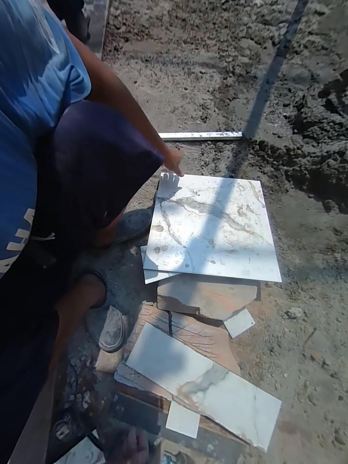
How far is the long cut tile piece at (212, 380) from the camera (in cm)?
43.5
